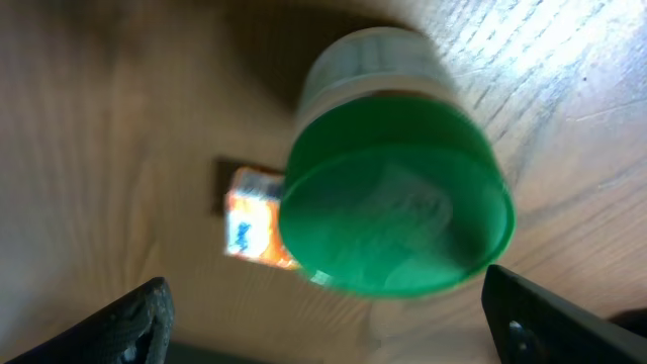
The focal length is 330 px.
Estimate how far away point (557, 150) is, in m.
0.17
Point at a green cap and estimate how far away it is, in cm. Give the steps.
Pixel: (396, 213)
Endpoints: (284, 196), (509, 196)
Span in the image = 509 - 284 = 225 px
Actual span ≈ 6.1 cm
Distance from the camera = focal length * actual span / span in the image = 330 * 6.1 / 225 = 8.9 cm
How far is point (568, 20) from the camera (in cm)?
12.7
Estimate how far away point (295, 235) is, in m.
0.10
